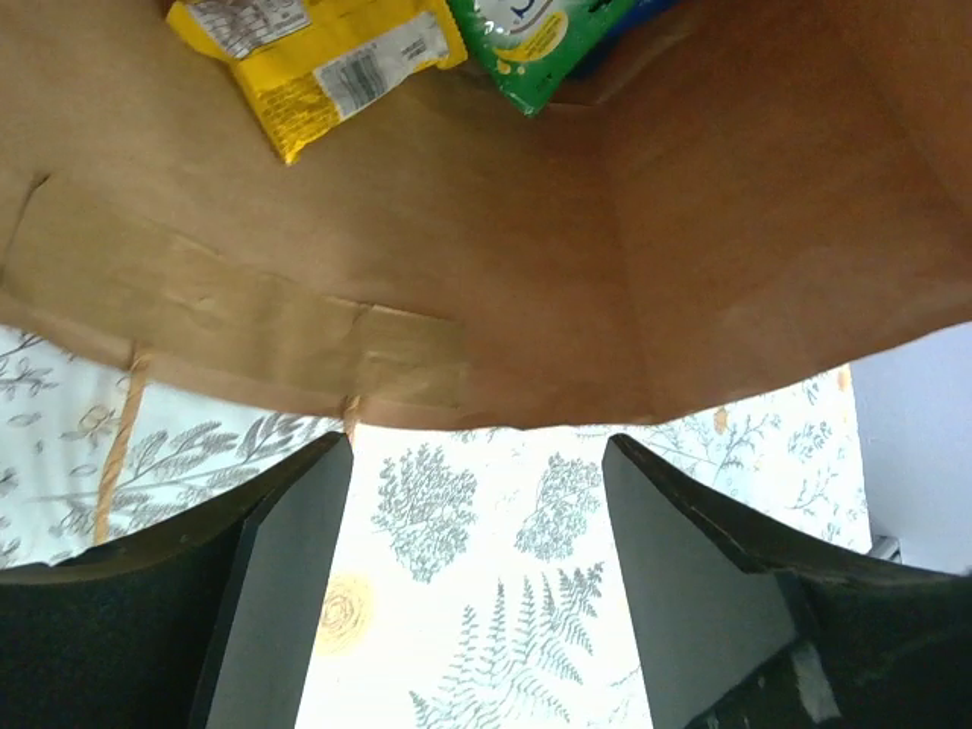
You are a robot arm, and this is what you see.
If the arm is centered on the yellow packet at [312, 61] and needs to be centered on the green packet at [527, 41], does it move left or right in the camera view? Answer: Right
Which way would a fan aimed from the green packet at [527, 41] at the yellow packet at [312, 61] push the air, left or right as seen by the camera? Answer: Left
